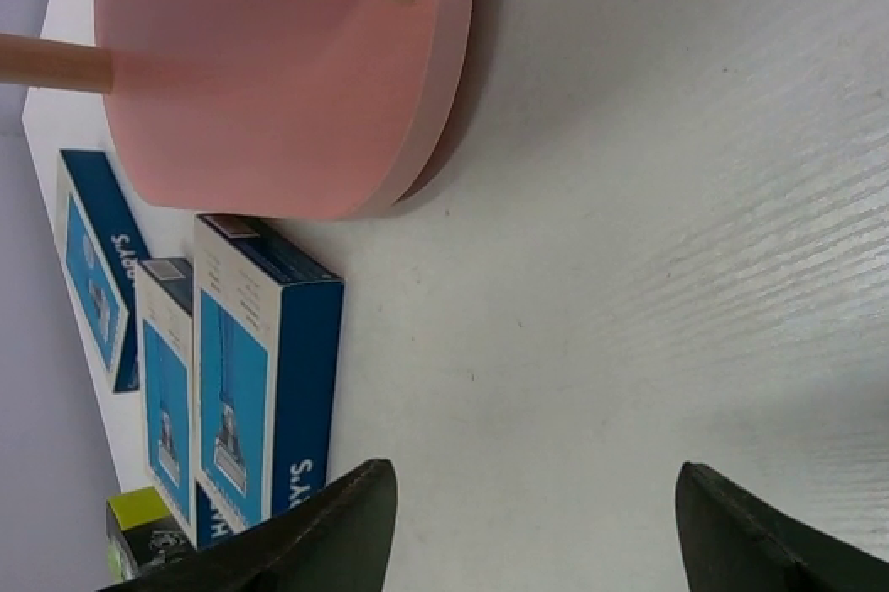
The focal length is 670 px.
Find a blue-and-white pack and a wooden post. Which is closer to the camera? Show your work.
Blue-and-white pack: at (267, 304), depth ≈ 32.9 cm
Wooden post: at (31, 61), depth ≈ 42.2 cm
Depths: 32.9 < 42.2
Closer: blue-and-white pack
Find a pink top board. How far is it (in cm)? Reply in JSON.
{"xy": [272, 95], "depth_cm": 30.0}
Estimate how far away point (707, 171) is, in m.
0.188
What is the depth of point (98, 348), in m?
0.590
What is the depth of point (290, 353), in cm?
33.6
